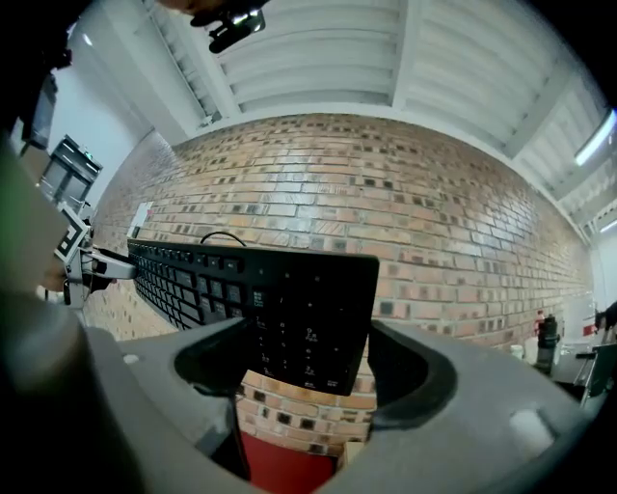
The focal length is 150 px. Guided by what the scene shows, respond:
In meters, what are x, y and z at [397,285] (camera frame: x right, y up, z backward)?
(0.280, -0.112, -0.416)

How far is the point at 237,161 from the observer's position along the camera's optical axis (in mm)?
713

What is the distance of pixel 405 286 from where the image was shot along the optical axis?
0.411 m

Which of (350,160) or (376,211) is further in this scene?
(350,160)

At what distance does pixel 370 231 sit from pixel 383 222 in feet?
0.207

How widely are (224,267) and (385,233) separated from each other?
1.664 feet

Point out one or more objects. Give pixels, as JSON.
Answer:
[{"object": "thin black cable", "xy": [220, 233]}]

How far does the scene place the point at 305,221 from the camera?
527mm

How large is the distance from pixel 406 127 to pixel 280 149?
2.753ft

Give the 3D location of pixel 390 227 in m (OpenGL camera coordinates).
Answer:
(0.292, 0.081, -0.482)

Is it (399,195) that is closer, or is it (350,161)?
(399,195)

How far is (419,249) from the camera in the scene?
0.442 metres

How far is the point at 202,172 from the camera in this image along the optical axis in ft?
2.424

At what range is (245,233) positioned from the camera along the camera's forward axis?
54.0 cm

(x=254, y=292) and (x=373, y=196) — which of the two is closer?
(x=254, y=292)

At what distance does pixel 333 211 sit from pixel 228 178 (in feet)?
1.898

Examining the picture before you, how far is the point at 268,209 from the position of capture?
564 millimetres

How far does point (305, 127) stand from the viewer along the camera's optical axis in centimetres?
75.4
